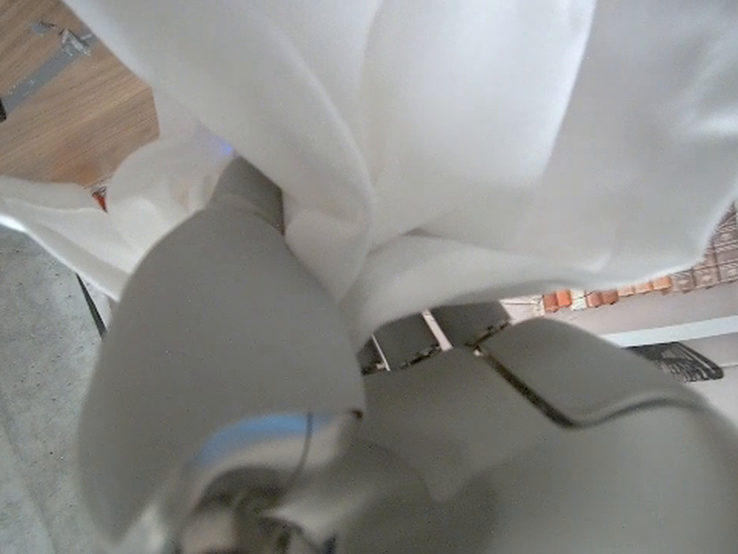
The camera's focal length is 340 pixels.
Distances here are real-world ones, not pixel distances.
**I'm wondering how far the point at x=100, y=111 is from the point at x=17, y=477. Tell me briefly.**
Around 757 millimeters, point to point.

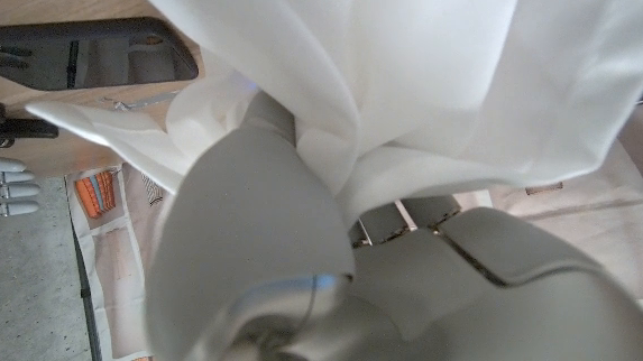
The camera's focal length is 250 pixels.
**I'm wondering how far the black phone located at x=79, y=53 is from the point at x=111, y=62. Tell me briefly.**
Around 21 millimeters, point to point.

